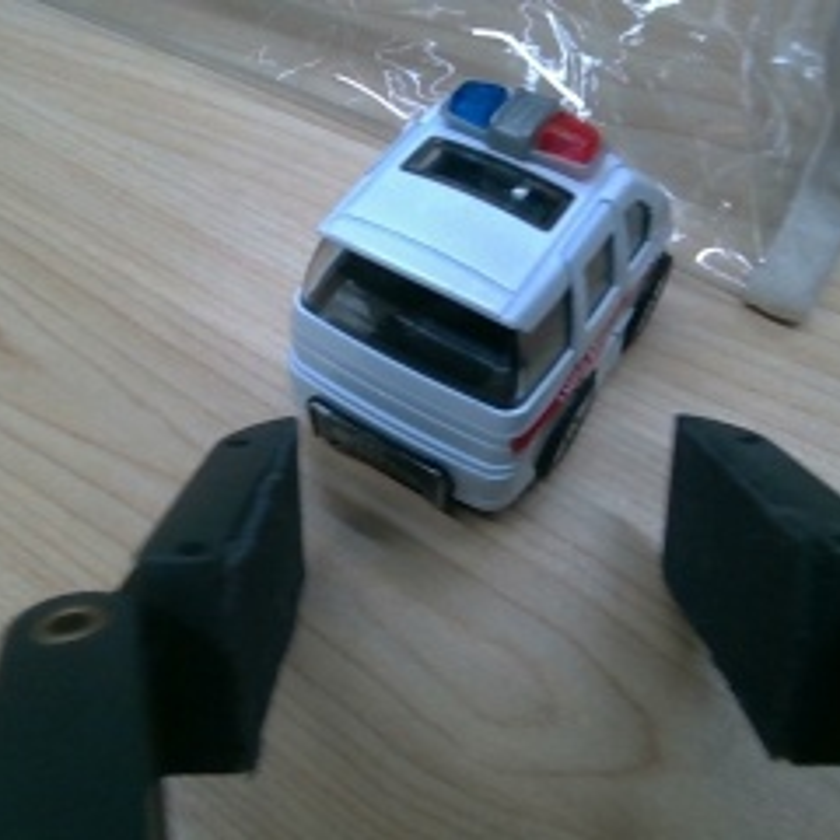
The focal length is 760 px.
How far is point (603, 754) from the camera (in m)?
0.097
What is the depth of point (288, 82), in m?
0.168
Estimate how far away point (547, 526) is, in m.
0.113
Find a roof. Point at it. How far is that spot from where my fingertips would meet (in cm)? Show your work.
Where the fingertips would meet: at (482, 464), depth ≈ 11.2 cm
Roof: at (477, 299), depth ≈ 9.3 cm
Forward = object depth - fingertip depth = 9.3 - 11.2 = -1.9 cm
Right of the fingertips ≈ -0.2 cm
Down from the fingertips ≈ -2.1 cm
Straight-line distance = √(forward² + right² + down²) = √((-1.9)² + (-0.2)² + (-2.1)²) = 2.8 cm
